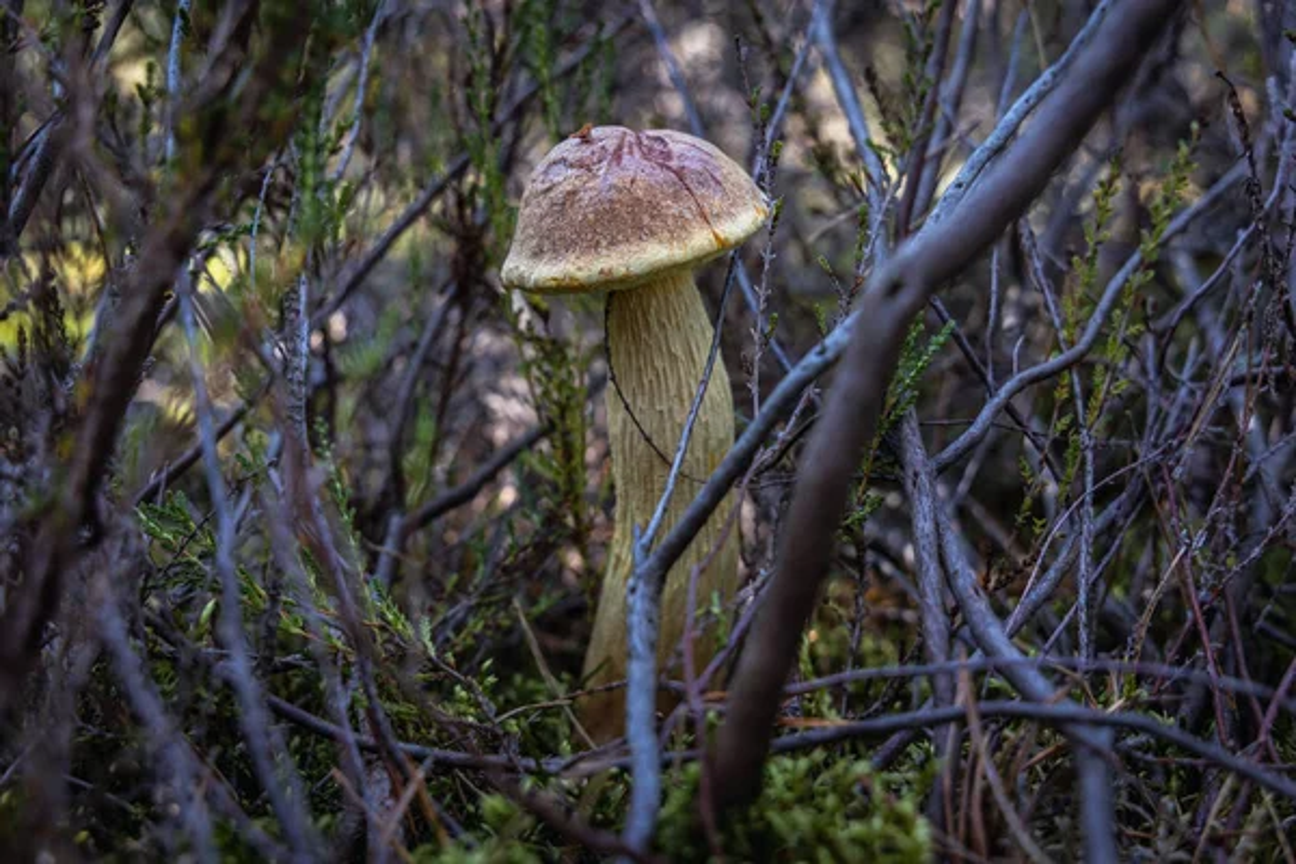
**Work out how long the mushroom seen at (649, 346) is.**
13 cm

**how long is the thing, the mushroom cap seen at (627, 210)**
6 cm

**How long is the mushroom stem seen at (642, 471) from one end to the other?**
12 cm

